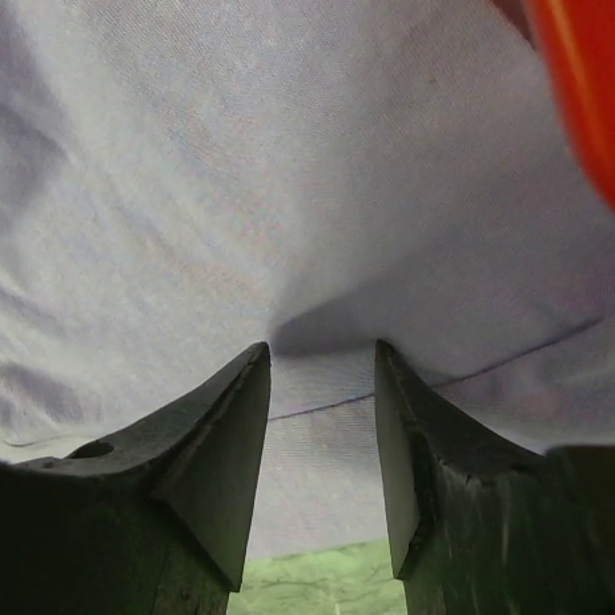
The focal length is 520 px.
From the lens, the cloth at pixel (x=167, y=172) is about 0.143 m away.
Relative to my fingers, the cloth is on my left.
